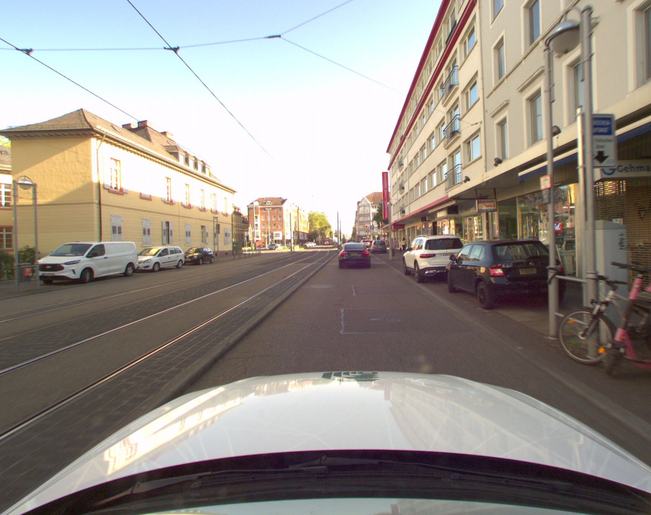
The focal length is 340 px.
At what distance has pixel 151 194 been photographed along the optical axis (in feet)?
96.3

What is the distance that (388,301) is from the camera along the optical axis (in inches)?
334

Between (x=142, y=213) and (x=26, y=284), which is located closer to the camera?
(x=26, y=284)

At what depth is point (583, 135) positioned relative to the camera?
4418mm

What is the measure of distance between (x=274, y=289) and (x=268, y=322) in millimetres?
4179

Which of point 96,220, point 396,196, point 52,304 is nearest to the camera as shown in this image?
point 52,304

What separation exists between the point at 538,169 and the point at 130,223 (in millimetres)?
27022

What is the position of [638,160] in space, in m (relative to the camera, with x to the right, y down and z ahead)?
(6.14, -1.86, 6.25)

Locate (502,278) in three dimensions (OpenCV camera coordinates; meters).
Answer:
(3.59, 0.41, 6.71)

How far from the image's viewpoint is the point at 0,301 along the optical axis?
12054mm

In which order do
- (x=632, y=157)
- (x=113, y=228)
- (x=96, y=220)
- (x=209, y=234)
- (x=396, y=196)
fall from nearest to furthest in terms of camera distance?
(x=632, y=157) < (x=96, y=220) < (x=113, y=228) < (x=209, y=234) < (x=396, y=196)

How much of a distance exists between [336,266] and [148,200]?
18.1 m

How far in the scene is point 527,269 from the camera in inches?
261

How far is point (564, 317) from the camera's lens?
13.9ft

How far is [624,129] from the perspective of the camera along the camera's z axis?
219 inches

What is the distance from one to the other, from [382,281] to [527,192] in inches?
243

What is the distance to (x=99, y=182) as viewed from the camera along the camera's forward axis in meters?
23.5

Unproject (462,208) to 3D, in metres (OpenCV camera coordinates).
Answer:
(7.77, -2.73, 18.65)

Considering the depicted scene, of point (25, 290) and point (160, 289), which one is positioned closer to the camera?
point (160, 289)

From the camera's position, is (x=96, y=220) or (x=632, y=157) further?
(x=96, y=220)

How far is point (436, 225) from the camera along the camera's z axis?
26.8 meters

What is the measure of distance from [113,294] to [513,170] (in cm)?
1285

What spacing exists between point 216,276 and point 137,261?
7585 millimetres
